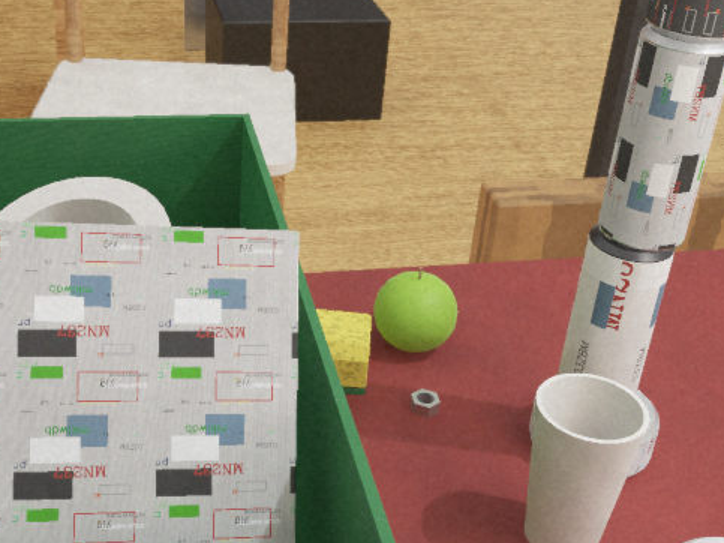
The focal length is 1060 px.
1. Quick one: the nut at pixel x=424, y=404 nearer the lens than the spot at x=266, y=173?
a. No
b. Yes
a.
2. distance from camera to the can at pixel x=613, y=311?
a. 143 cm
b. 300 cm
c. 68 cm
c.
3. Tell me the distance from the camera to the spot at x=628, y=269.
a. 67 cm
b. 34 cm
a.
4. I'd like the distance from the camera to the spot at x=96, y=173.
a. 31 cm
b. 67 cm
b.
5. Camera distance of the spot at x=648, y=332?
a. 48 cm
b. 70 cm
b.
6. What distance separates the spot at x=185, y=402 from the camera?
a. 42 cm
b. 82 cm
a.
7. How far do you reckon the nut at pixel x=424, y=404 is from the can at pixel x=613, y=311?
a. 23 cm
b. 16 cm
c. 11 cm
b.
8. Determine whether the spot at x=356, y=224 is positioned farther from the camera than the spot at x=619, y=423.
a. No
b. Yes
b.
